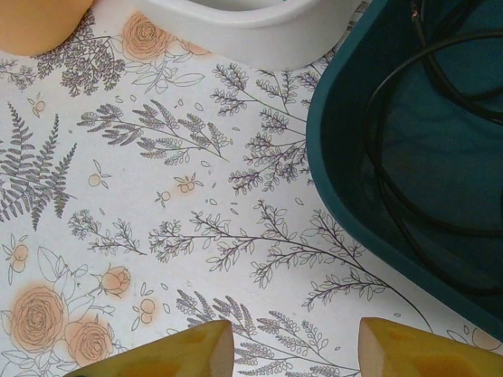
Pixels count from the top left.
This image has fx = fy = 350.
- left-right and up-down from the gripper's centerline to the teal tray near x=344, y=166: right by 0.9 inches, up by 0.6 inches
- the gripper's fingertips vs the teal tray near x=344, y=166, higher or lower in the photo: lower
